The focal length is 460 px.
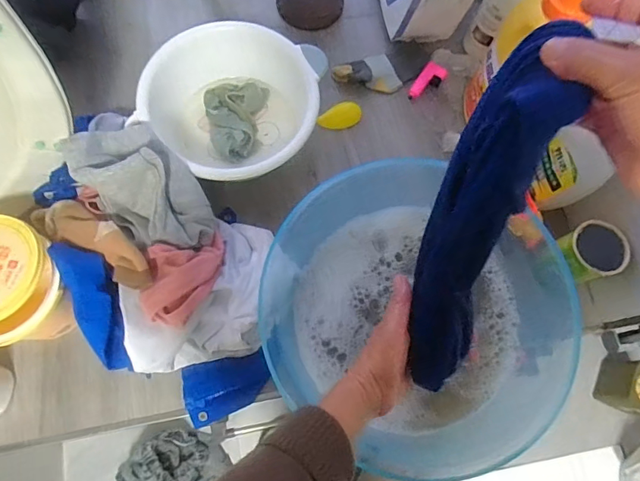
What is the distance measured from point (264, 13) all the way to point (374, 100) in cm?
25.2

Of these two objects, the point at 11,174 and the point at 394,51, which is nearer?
the point at 11,174

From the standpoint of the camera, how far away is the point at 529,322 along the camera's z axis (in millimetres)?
620

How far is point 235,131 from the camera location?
701 millimetres

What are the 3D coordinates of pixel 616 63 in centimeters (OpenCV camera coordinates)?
(16.1, -9.6, 25.0)

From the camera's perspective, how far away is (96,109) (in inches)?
29.11

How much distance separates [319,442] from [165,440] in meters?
0.895

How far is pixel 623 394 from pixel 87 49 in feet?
4.655

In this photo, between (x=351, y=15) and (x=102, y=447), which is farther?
(x=102, y=447)

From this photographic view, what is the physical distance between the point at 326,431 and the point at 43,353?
1.490 ft

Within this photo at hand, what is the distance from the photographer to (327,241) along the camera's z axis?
63.5 centimetres

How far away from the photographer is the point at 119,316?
577mm

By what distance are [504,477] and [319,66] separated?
1291 mm

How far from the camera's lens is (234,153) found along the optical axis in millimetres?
698

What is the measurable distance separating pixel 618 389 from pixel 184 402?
3.647ft

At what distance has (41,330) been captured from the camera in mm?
612

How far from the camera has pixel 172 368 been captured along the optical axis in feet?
1.975

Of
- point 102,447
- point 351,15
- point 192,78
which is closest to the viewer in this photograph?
point 192,78

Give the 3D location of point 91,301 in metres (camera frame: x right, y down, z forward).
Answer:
(-0.274, 0.073, 0.552)

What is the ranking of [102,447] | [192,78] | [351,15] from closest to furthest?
[192,78] < [351,15] < [102,447]

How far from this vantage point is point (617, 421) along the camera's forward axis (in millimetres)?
1182

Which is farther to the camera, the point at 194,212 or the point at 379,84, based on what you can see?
the point at 379,84

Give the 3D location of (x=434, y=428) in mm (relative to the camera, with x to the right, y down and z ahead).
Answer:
(143, 234, 573)
